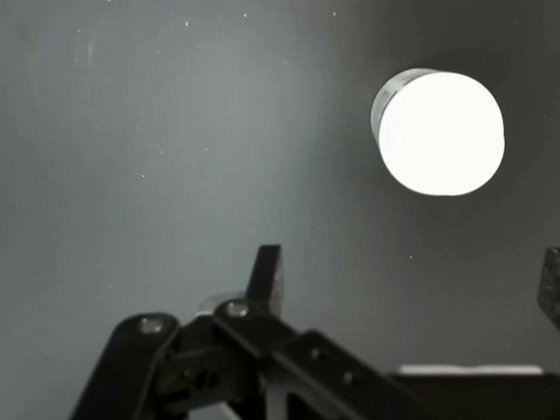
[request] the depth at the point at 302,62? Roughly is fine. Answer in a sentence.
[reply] The estimated depth of the point at 302,62 from the camera is 11 inches.
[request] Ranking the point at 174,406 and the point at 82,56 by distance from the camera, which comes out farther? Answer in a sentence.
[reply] Of the point at 174,406 and the point at 82,56, the one with the larger depth is the point at 82,56.
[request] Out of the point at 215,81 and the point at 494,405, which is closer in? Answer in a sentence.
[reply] From the camera's viewpoint, the closer of the point at 215,81 and the point at 494,405 is the point at 494,405.
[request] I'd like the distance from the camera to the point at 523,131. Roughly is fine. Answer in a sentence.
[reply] In this image, the depth of the point at 523,131 is roughly 11 inches.
